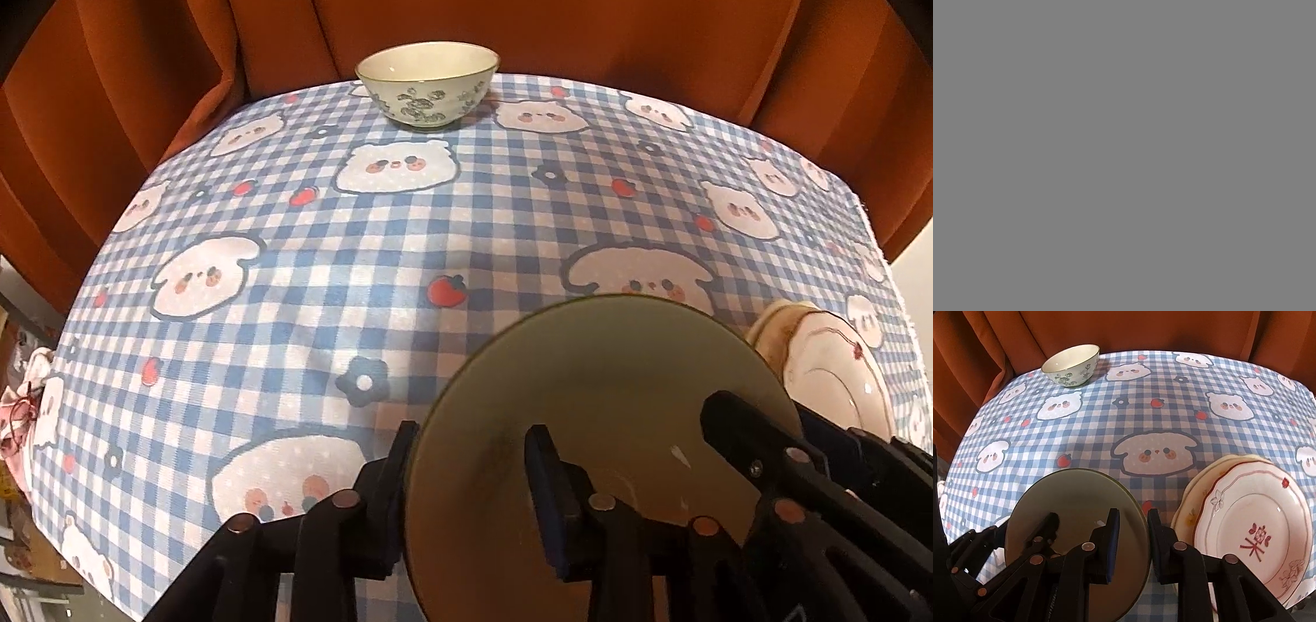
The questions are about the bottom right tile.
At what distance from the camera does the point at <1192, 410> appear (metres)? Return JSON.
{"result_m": 0.265}
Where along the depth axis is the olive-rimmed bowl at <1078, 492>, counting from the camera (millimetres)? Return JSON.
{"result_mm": 137}
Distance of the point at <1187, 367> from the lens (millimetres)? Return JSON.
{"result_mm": 335}
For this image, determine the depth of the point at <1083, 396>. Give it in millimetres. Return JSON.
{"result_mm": 313}
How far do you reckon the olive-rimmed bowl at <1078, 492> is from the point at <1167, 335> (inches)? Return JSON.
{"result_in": 17.3}
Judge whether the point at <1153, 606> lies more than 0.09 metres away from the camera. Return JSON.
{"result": true}
